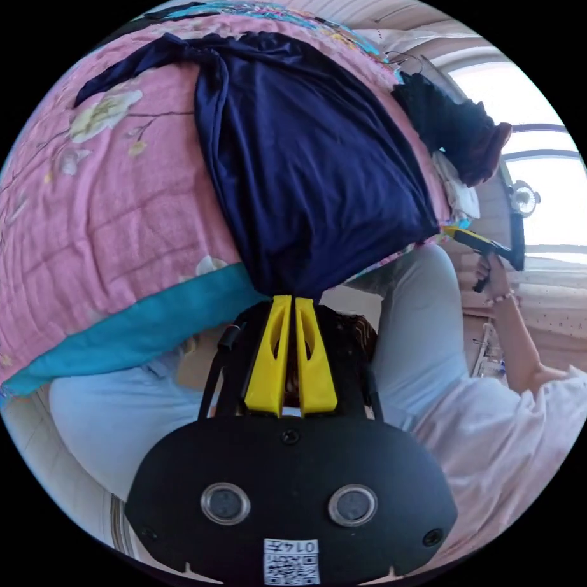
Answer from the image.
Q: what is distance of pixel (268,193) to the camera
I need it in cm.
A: 15.7cm
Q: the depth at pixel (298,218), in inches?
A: 6.9in
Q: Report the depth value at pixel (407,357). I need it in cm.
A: 25.4cm
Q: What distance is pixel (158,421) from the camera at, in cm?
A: 13.9cm
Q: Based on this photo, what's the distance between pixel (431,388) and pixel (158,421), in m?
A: 0.389m
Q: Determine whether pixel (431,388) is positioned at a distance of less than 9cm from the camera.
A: No
